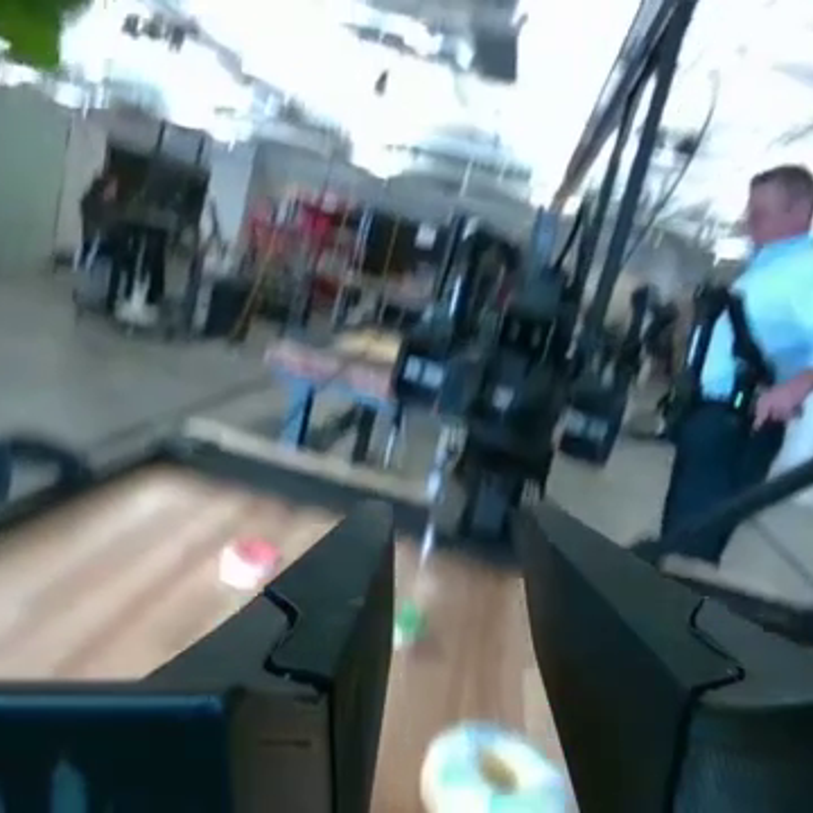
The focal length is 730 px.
> After a 42 cm push forward along its pointing axis, is the end effector still shy of the green-and-white donut near (468, 768)? (yes/no)
no
